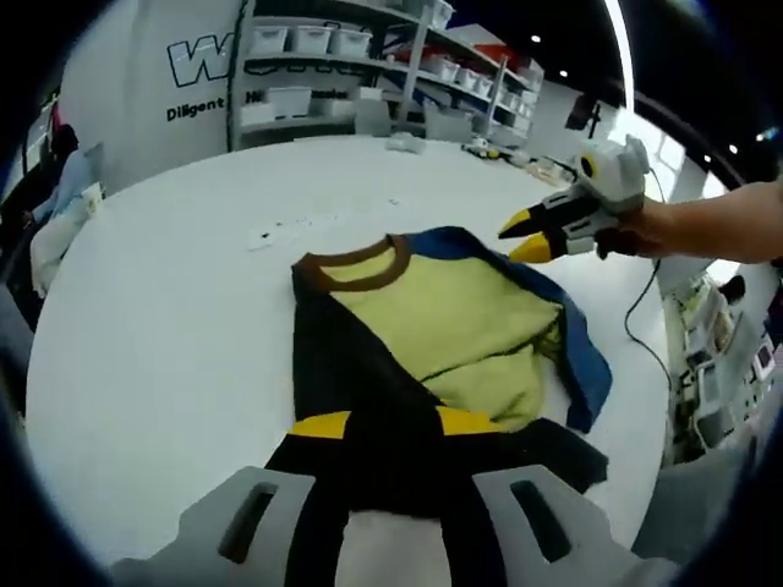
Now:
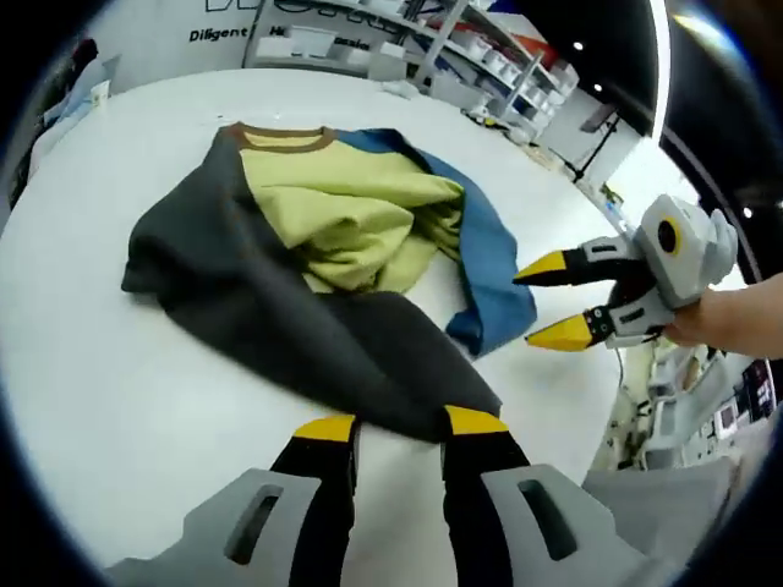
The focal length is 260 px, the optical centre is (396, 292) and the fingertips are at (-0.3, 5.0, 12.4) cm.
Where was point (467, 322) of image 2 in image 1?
[580, 412]
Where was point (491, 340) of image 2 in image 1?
[595, 418]
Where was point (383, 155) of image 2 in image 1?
[463, 263]
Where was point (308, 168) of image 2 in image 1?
[418, 309]
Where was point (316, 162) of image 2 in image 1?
[418, 298]
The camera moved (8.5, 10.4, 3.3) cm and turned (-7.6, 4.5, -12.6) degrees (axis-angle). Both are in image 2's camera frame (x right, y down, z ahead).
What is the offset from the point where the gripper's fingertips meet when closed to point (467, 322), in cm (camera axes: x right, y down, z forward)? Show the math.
Same point in image 1: (580, 412)
Lens distortion: too large to triangulate
Estimated depth ≈ 18.1 cm
Right of the camera ≈ 5.1 cm
Down from the camera ≈ 2.1 cm
Offset = (right, down, depth) - fingertips = (5.1, 2.1, 18.1) - (-0.3, 5.0, 12.4) = (5.4, -2.9, 5.7) cm
Between the fingers? no
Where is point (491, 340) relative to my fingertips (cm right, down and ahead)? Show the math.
Same point in image 1: (595, 418)
Lens distortion: too large to triangulate
Estimated depth ≈ 17.6 cm
Right of the camera ≈ 6.8 cm
Down from the camera ≈ 3.4 cm
Offset = (right, down, depth) - fingertips = (6.8, 3.4, 17.6) - (-0.3, 5.0, 12.4) = (7.1, -1.6, 5.2) cm
Between the fingers? no
